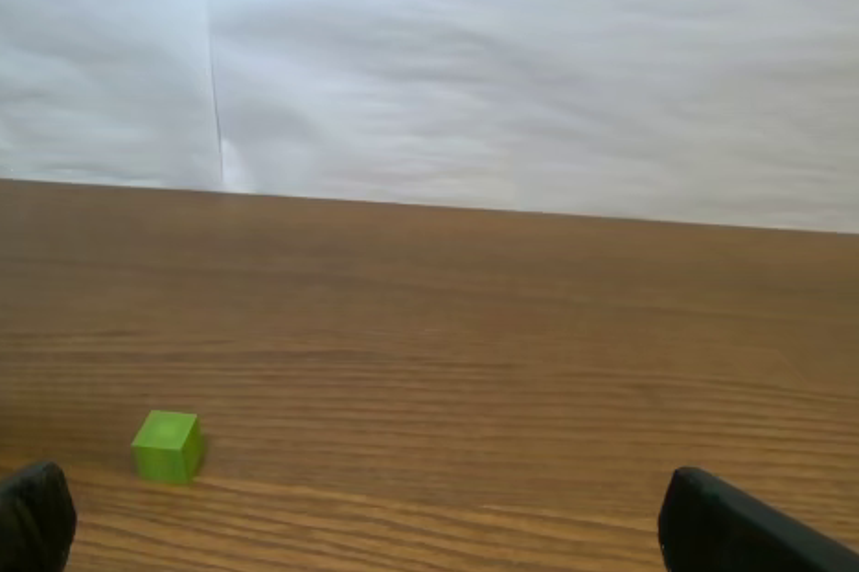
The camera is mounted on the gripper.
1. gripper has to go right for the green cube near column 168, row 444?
No
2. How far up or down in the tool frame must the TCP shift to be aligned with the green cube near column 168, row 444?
Shift 13.1 cm down.
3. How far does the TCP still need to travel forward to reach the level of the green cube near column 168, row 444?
It's 16.4 cm.
